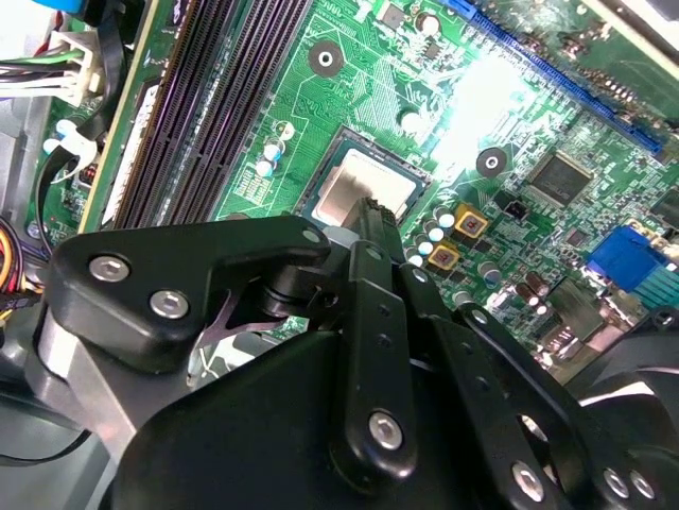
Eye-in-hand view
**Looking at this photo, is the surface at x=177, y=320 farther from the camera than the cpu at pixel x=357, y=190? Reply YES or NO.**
NO.

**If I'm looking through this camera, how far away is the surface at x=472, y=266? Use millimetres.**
I'd estimate 191 millimetres.

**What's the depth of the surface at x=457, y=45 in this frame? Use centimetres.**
Looks like 14.5 centimetres.

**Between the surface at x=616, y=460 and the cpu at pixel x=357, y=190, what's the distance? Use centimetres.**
My estimate is 11.6 centimetres.

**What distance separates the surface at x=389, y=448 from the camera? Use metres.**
It's roughly 0.061 metres from the lens.

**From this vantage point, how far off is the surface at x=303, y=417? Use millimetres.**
That's 67 millimetres.

